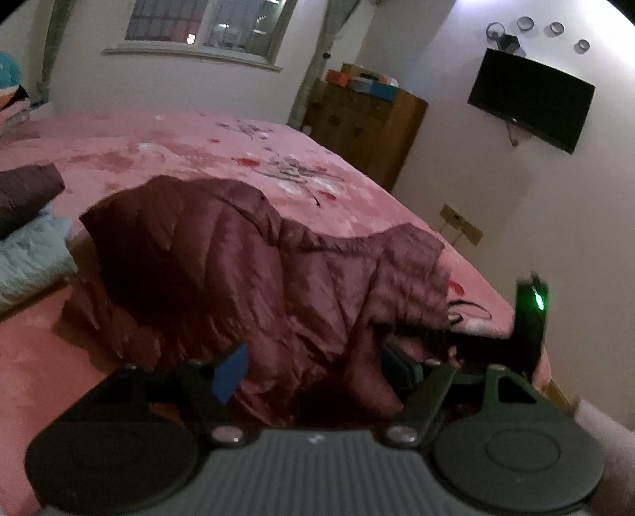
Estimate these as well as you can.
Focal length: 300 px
does the surface at x=320, y=206 sit closer to the lens than the surface at x=487, y=214 does
Reply YES or NO.
=> YES
Point to a pink bed, then give the depth in m. (Use "not visible" if it's out of view.)
=> x=198, y=158, 0.70 meters
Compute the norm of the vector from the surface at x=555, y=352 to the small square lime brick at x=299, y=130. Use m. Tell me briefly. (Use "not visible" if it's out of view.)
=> not visible
How far does the wall television lie from the point of view of this shot? Use m. Tell me briefly. (Use "not visible" if it's out of view.)
=> It's 0.97 meters away.
